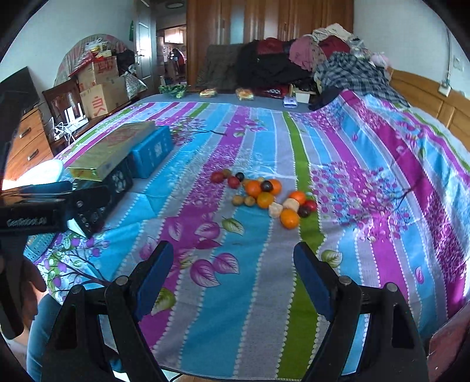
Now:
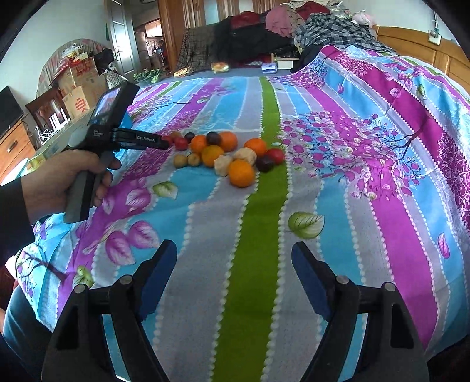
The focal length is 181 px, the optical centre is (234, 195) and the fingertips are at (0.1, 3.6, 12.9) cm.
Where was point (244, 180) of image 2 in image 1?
[292, 225]
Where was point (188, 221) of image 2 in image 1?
[261, 254]
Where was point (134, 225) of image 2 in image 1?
[219, 256]
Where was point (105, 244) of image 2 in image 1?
[190, 270]
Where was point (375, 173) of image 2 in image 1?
[376, 222]
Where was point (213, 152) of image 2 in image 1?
[267, 198]
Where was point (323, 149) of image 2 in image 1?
[341, 200]
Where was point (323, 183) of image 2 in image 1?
[344, 231]
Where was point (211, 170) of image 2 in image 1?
[264, 212]
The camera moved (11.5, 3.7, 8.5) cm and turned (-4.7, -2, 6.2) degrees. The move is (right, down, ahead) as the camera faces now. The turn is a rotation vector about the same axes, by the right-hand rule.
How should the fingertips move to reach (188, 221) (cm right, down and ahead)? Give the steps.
In image 1: (261, 254)
Lens distortion: small
With the camera's turn undone = (261, 254) rotated by (4.7, 2, -6.2) degrees = (272, 235)
Shift in x = 272 − 188 = 84 px
Pixels from centre = 272 − 234 = 38 px
Depth = (focal length × move right − pixels from centre × move ahead) / shift = (181 × 11.5 − 38 × 8.5) / 84 = (2081.5 − 323) / 84 = 1758.5 / 84 = 20.9 cm
Right of the camera ≈ -5.6 cm
Down from the camera ≈ 3.0 cm
From the fingertips = (right, down, depth) − fingertips = (-5.6, 3.0, 20.9) − (0.1, 3.6, 12.9) = (-5.7, -0.6, 8.0) cm
Would closing now pinch that exact spot? no
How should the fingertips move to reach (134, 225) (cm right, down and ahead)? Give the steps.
In image 1: (219, 256)
Lens distortion: too large to triangulate
Depth ≈ 19.1 cm
Right of the camera ≈ -12.1 cm
Down from the camera ≈ 3.6 cm
From the fingertips = (right, down, depth) − fingertips = (-12.1, 3.6, 19.1) − (0.1, 3.6, 12.9) = (-12.2, 0.0, 6.2) cm
Would closing now pinch that exact spot? no
